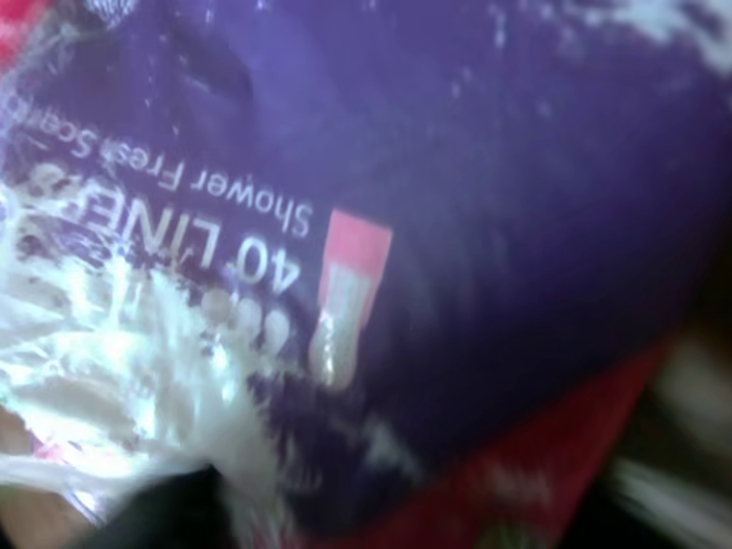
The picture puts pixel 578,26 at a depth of 7.3 centimetres.
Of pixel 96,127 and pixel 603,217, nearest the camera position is pixel 603,217.
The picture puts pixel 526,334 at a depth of 8.4 centimetres.
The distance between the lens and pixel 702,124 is 7.0 centimetres.
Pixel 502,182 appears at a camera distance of 8.2 centimetres.
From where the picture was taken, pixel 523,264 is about 8.2 centimetres away.
